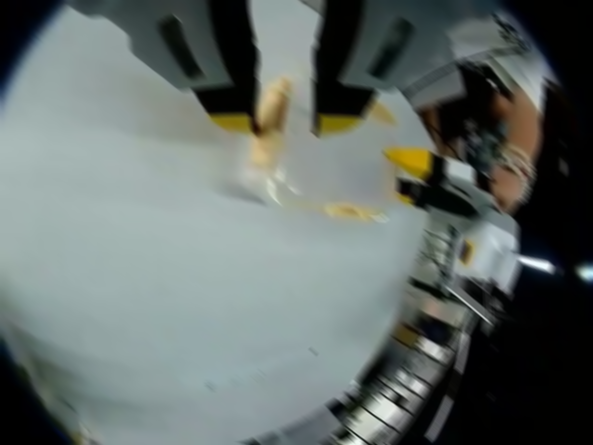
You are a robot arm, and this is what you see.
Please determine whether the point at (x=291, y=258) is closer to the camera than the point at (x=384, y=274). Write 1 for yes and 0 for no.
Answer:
1
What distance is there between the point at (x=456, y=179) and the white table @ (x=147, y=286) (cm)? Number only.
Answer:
32.4
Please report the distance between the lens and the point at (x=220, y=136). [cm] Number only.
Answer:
16.1
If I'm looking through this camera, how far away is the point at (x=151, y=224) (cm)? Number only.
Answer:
14.2
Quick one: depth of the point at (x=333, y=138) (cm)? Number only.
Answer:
23.4
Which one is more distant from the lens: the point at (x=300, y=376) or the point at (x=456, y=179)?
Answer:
point at (x=300, y=376)
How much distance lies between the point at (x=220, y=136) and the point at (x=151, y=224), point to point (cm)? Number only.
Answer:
10.1
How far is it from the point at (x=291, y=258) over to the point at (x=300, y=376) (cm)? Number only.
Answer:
33.5
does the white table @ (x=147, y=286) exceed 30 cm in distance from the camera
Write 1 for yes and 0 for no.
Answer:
0
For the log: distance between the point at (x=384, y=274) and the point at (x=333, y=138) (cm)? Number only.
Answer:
35.8
